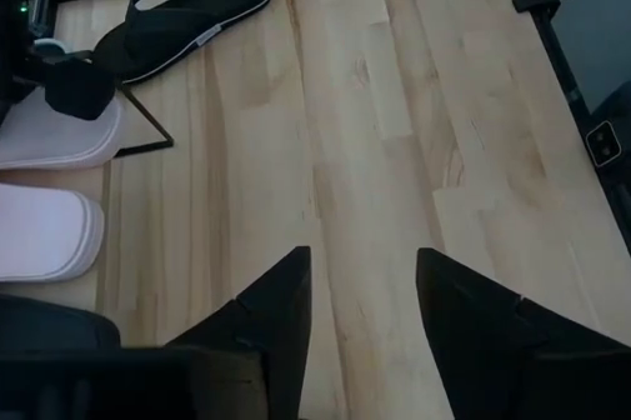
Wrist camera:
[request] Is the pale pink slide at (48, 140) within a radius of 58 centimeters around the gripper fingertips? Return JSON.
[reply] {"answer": true}
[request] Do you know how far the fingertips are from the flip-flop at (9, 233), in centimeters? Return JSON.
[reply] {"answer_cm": 39.9}
